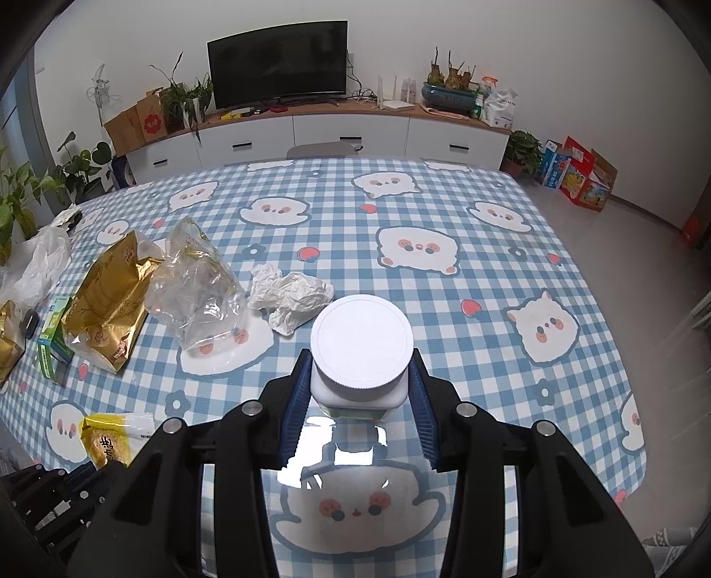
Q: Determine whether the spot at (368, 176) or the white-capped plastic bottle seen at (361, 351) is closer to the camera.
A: white-capped plastic bottle seen at (361, 351)
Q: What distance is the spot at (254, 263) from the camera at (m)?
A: 0.298
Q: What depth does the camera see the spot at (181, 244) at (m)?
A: 0.198
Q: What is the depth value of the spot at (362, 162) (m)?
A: 0.465
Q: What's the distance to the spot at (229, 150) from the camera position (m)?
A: 1.207
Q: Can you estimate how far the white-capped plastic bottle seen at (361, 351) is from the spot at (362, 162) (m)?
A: 0.450
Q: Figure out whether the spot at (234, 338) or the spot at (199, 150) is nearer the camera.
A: spot at (234, 338)
